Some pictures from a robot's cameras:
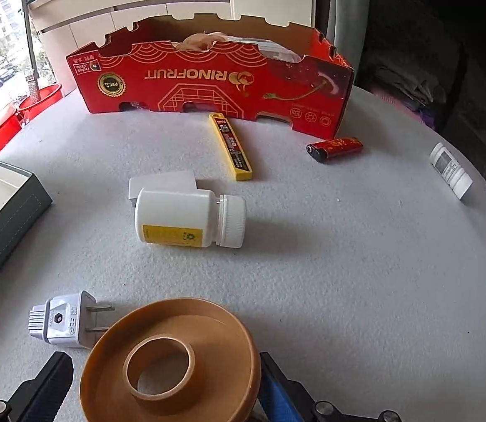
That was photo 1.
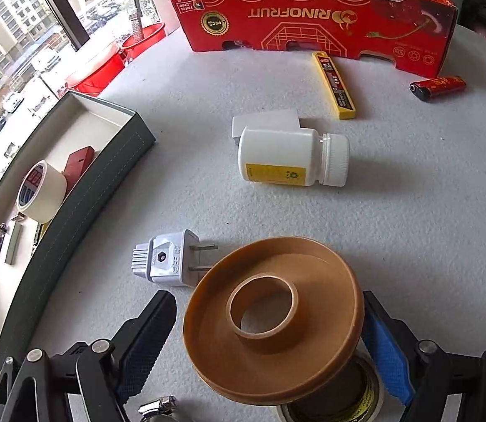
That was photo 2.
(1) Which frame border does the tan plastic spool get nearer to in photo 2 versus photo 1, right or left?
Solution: Right
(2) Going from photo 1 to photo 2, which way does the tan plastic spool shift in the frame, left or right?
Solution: Right
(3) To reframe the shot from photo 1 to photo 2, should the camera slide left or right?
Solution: Left
